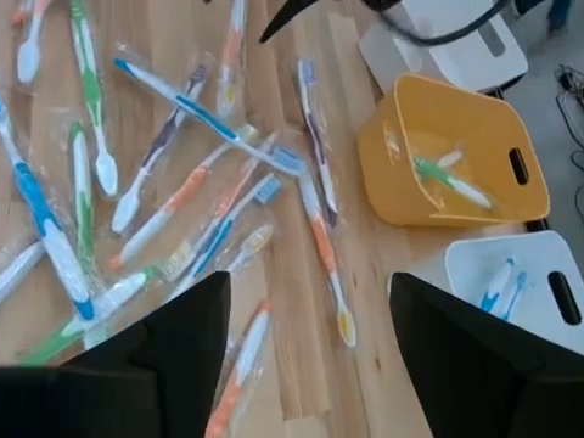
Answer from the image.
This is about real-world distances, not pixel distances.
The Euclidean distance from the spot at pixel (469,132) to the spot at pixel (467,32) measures 5.9 inches.
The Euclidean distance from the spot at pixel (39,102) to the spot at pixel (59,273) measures 5.4 inches.
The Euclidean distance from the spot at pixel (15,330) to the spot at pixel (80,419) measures 9.9 inches.
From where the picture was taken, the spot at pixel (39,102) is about 11.3 inches away.
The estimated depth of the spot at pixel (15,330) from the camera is 9.3 inches.
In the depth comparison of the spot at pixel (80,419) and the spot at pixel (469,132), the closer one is the spot at pixel (80,419).
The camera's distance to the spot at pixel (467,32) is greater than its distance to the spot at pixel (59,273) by 11.8 inches.
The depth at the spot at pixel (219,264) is 12.3 inches.
